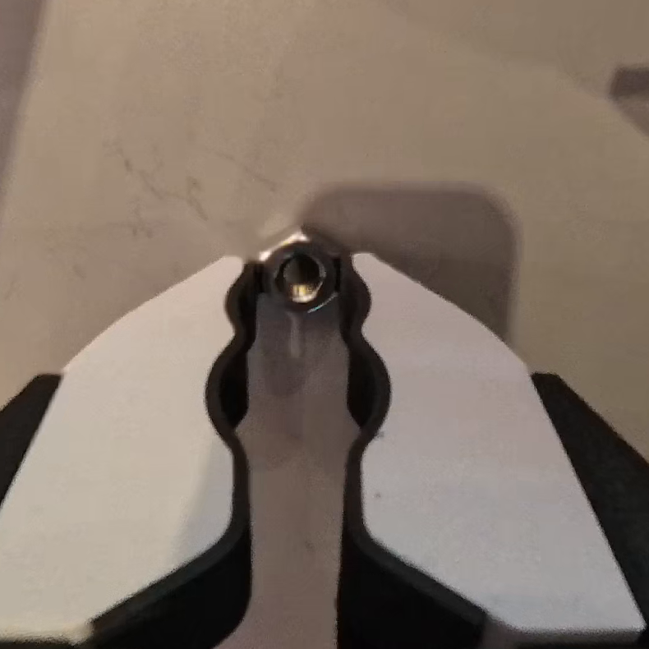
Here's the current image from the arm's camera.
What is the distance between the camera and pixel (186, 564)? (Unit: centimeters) 6.8 centimeters
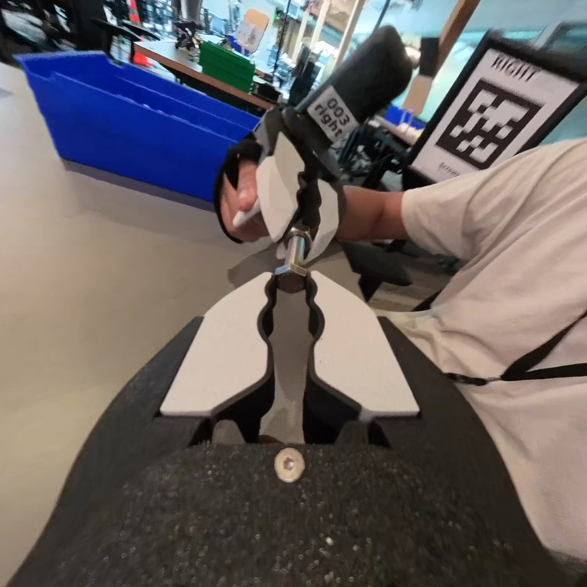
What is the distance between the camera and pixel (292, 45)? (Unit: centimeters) 466.6 centimeters
